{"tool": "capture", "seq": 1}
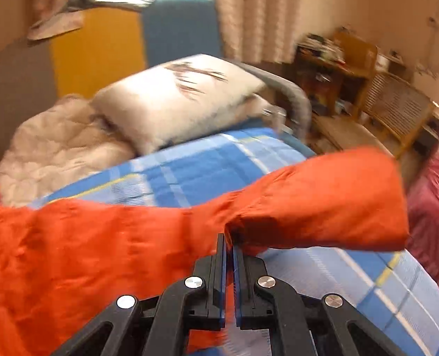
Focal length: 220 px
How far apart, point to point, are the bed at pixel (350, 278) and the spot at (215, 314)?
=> 0.21 meters.
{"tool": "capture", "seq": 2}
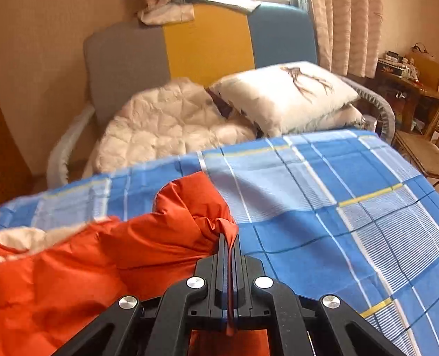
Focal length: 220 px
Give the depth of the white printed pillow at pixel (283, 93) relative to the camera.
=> 0.64 meters.
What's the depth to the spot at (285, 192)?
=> 0.31 meters.
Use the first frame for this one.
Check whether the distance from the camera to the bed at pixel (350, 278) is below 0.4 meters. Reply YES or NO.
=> YES.
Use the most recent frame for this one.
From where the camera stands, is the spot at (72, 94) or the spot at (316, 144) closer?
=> The spot at (316, 144).
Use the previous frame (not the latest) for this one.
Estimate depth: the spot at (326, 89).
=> 1.33 meters.
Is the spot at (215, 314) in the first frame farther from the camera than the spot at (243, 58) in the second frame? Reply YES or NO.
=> NO.
